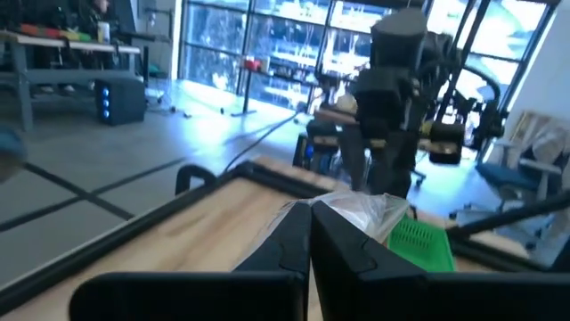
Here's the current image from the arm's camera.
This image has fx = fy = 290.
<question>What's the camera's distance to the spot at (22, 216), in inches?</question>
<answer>68.2 in, roughly.</answer>
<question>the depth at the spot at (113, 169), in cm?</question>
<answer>It's roughly 244.8 cm from the lens.</answer>
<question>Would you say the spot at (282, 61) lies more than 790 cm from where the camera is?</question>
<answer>nope</answer>
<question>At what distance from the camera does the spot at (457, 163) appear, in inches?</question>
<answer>Depth: 13.2 in.</answer>
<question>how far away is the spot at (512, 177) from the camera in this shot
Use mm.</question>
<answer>Close to 2448 mm.</answer>
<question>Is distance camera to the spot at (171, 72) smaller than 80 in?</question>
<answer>nope</answer>
